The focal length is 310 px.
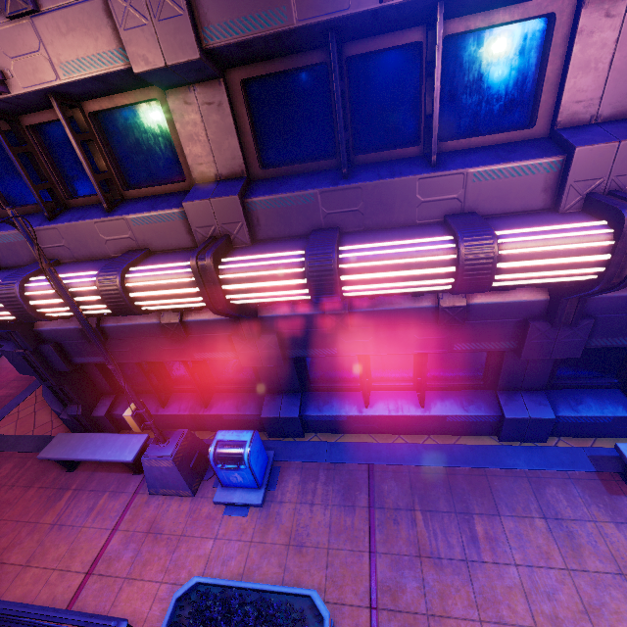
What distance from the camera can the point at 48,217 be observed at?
5.27 meters

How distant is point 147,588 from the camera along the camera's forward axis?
528 cm

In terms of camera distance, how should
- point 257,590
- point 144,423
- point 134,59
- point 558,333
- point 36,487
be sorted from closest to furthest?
point 134,59 < point 257,590 < point 558,333 < point 144,423 < point 36,487

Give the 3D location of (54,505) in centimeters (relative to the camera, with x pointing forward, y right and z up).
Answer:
(683, -564, -417)

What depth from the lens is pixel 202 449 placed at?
6.98m

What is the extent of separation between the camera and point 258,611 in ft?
14.0

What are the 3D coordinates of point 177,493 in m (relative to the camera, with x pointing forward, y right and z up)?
(6.52, -2.82, -3.74)

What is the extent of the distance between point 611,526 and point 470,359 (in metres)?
3.24

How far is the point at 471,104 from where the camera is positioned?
416cm

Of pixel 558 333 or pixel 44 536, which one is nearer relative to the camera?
pixel 558 333

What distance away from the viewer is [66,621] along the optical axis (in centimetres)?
406

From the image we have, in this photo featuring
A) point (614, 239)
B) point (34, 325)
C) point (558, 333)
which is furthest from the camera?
point (34, 325)

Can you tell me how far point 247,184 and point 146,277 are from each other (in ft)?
6.65

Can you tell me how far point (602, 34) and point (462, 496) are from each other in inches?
268

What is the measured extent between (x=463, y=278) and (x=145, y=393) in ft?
26.3

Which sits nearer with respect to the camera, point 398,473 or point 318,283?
point 318,283

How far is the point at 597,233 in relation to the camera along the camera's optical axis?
3.46 m

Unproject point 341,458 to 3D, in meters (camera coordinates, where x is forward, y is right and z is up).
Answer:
(6.69, 0.60, -3.08)

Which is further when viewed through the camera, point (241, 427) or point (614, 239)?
point (241, 427)

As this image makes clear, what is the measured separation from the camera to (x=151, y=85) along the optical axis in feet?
14.3

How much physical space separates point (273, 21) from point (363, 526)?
7.41 m

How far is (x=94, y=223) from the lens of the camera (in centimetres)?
507

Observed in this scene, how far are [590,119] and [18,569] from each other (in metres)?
11.6
